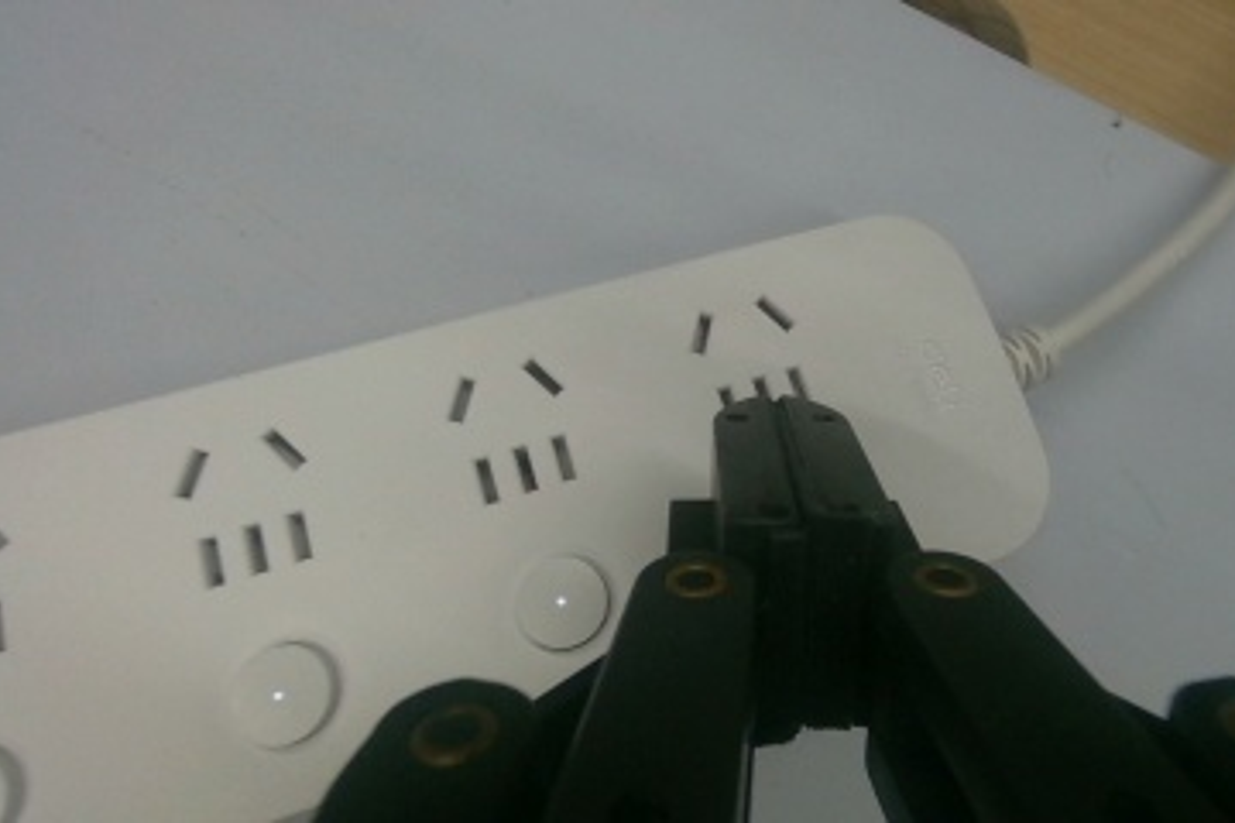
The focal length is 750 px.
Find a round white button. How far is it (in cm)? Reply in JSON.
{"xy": [564, 598], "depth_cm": 12.1}
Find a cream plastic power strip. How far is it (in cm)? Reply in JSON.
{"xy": [341, 529], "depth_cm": 12.1}
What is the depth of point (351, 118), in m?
0.171
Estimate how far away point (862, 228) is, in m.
0.146
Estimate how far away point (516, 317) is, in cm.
13.4
